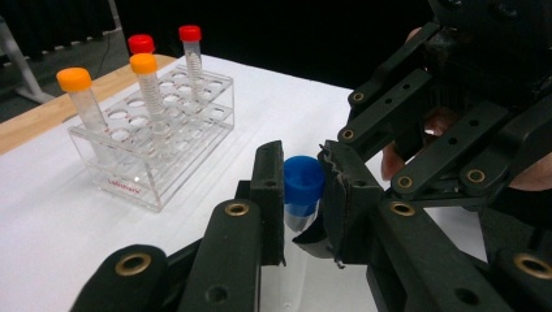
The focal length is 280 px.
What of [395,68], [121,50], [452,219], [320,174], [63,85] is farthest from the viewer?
[121,50]

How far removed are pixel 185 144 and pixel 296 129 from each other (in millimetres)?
146

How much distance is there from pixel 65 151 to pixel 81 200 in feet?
0.294

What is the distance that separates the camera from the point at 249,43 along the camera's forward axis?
1.124 meters

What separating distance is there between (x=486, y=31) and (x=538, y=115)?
0.040 m

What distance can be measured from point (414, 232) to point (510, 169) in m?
0.061

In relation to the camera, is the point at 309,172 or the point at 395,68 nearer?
the point at 309,172

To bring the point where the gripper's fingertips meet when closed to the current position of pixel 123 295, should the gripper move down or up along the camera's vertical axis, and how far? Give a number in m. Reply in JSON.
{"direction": "down", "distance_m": 0.017}

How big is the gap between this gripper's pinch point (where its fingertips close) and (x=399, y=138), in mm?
66

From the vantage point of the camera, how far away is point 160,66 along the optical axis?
54.8cm

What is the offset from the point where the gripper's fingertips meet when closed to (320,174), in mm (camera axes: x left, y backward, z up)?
(-5, 20, 1)

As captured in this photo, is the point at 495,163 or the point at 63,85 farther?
the point at 63,85

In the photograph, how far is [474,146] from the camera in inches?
3.93

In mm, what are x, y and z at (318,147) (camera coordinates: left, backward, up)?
(-54, -361, 11)

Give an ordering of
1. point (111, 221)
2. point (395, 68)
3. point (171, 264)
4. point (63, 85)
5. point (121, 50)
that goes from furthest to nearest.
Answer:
point (121, 50) > point (111, 221) > point (63, 85) > point (395, 68) > point (171, 264)

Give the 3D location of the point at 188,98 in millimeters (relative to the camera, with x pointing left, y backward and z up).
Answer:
(93, -298, 62)

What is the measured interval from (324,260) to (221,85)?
8.45 inches

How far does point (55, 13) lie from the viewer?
1.841 metres

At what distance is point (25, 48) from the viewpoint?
5.790 ft

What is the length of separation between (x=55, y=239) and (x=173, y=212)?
98mm

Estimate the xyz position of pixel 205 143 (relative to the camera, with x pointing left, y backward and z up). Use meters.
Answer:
(0.088, -0.352, 0.016)

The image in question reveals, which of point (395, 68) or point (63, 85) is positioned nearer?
point (395, 68)

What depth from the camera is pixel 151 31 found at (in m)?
1.329

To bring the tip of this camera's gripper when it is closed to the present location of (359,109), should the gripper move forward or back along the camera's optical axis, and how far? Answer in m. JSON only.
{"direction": "forward", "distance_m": 0.028}

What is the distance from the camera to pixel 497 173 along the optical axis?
92mm

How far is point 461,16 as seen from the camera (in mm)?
114

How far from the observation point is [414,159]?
107mm
